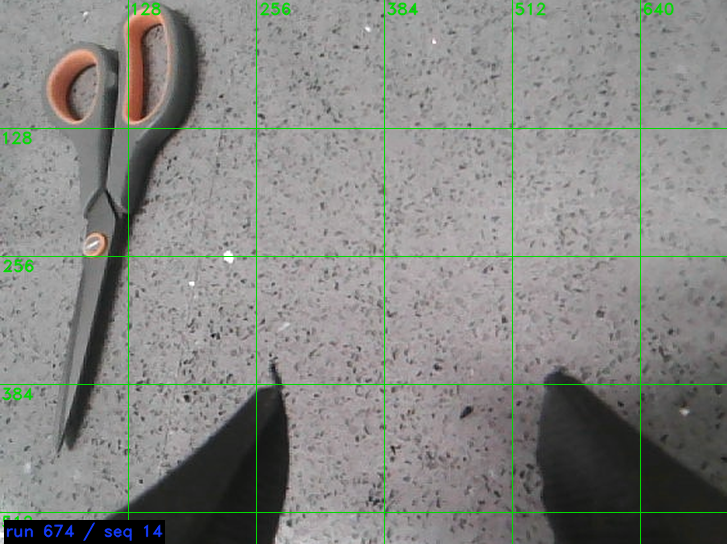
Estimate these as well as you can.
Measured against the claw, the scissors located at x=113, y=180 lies left.
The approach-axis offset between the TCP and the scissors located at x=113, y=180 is 7 inches.
